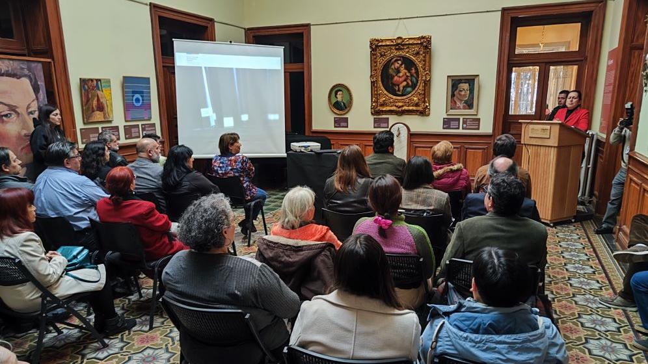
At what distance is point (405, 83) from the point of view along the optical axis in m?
7.08

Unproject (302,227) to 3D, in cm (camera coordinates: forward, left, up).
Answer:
(220, 11, -25)

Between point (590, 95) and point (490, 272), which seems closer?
point (490, 272)

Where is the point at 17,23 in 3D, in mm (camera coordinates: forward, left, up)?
(4570, 3446, 1787)

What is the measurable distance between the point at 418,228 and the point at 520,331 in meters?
0.90

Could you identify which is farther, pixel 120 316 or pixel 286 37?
pixel 286 37

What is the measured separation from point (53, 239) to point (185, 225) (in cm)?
185

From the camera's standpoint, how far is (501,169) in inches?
124

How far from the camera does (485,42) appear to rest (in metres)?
6.57

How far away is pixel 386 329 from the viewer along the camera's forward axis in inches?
52.0

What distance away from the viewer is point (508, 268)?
1.34 m

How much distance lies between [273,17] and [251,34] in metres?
0.57

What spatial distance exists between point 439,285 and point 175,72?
17.5 ft

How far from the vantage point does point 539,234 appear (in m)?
2.10

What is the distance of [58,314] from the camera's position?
2455 mm

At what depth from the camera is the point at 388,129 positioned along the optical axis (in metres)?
7.35

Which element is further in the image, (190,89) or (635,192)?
(190,89)

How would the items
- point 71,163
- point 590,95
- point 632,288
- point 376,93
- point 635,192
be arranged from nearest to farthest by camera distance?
1. point 632,288
2. point 71,163
3. point 635,192
4. point 590,95
5. point 376,93

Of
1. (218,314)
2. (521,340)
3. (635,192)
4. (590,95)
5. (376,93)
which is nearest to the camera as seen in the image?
(521,340)

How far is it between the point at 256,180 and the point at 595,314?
5887mm

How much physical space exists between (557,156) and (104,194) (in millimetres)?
4615

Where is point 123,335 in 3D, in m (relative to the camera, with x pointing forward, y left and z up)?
(2.79, 1.37, -1.05)

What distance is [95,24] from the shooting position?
5.02 metres
